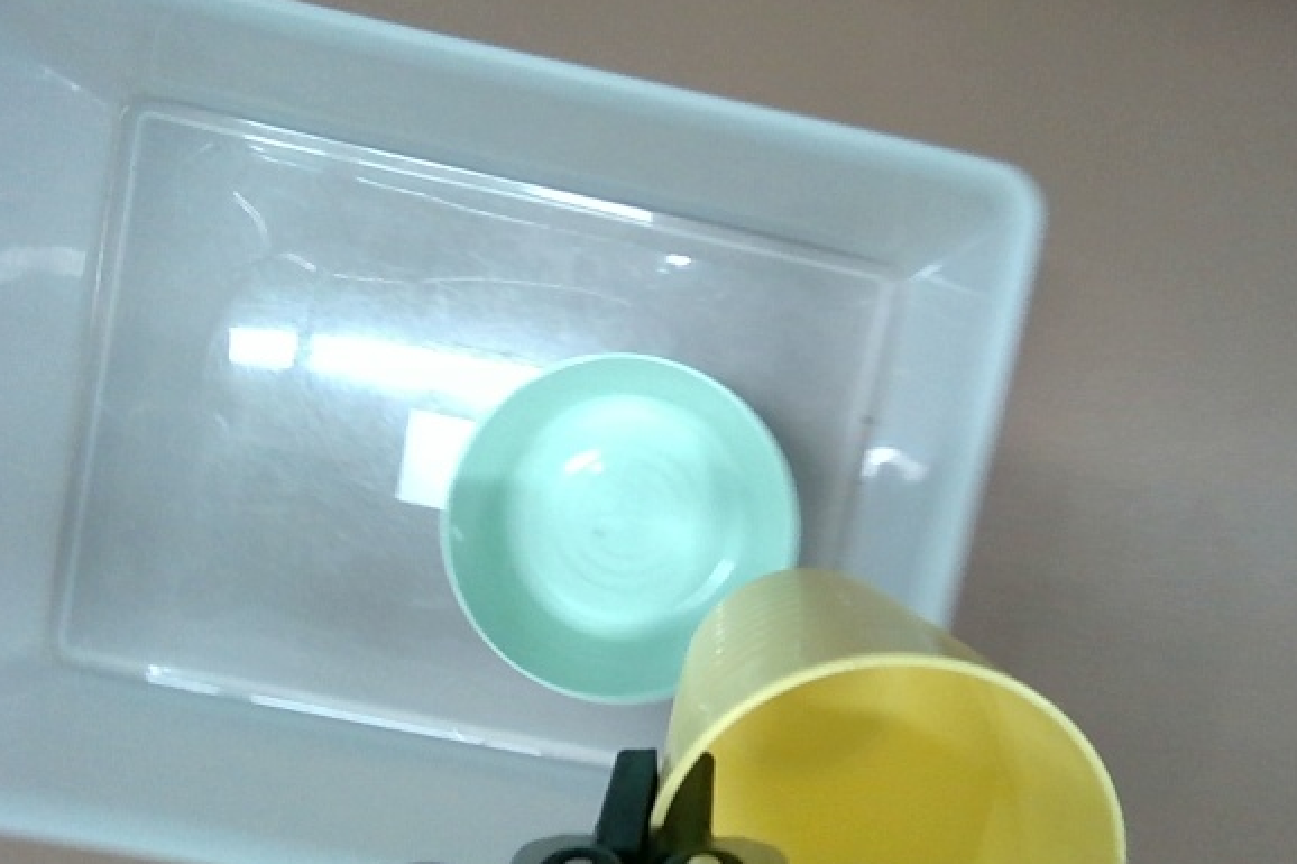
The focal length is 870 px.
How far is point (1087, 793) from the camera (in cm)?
15.2
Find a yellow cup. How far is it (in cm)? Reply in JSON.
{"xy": [871, 743], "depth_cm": 20.9}
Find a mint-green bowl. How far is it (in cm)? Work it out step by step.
Pixel: (622, 492)
Edges: (493, 649), (730, 391)
Span in the image = sqrt((730 - 493)**2 + (649 - 391)**2) = 350 px
Physical span ~ 12.9 cm
Depth = focal length * physical span / span in the image = 870 * 12.9 / 350 = 32.1 cm
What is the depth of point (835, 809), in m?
0.204
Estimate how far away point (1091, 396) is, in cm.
34.8
